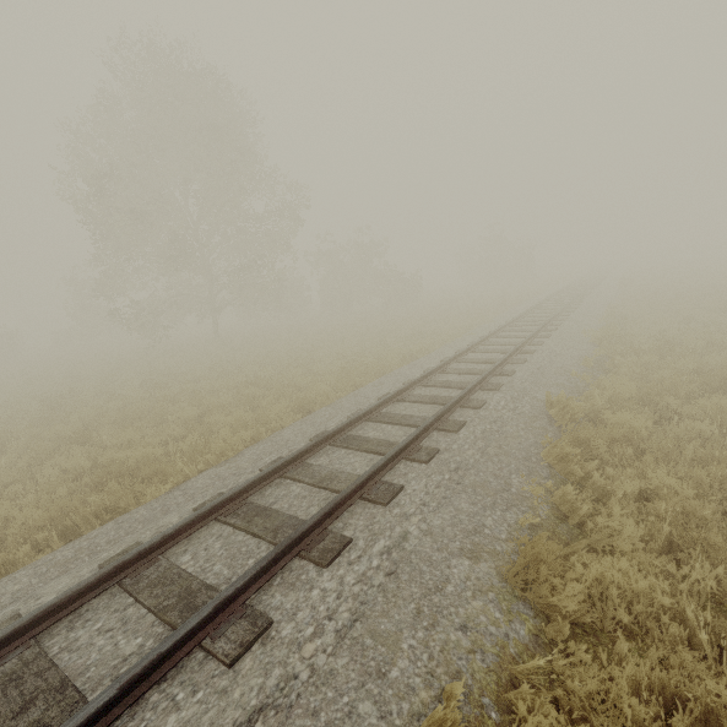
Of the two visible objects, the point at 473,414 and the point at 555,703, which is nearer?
the point at 555,703

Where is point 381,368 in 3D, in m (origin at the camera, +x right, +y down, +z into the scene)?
(0.68, 0.16, 14.34)

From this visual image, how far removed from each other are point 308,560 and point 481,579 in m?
1.84

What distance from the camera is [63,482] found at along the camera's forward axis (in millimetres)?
7922

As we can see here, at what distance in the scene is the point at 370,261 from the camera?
34200 millimetres

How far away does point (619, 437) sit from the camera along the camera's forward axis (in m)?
6.60

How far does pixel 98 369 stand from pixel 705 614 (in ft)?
80.3

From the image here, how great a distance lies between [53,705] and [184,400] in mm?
11142

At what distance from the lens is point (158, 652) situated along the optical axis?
10.6ft

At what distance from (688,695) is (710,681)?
191 mm

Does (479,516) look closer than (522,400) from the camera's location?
Yes

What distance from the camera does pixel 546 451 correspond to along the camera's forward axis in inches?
248

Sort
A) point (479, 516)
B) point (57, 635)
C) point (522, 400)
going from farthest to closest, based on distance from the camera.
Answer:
point (522, 400) → point (479, 516) → point (57, 635)

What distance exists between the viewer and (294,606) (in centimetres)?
380

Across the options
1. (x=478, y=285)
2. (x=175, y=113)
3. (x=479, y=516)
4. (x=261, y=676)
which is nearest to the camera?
(x=261, y=676)

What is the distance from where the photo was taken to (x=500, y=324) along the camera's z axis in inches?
706

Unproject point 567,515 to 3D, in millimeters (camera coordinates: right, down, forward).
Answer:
(2723, 2024, 5308)

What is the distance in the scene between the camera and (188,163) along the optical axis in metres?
21.3

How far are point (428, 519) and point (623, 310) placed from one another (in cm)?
1816

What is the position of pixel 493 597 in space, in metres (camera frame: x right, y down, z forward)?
(1.28, 2.31, 3.94)

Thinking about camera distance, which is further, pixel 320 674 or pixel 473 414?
pixel 473 414
